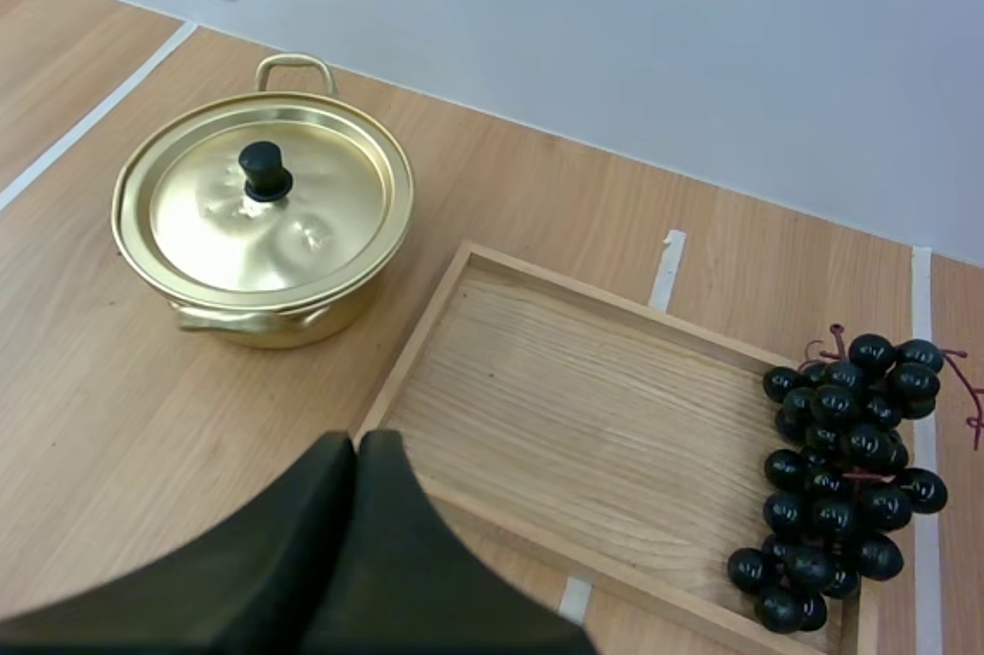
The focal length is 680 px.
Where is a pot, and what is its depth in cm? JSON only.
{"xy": [261, 280], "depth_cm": 35.1}
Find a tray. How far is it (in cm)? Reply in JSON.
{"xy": [569, 410], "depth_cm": 38.4}
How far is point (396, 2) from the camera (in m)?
0.498
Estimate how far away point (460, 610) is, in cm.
5.7
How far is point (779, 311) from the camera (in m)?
0.438
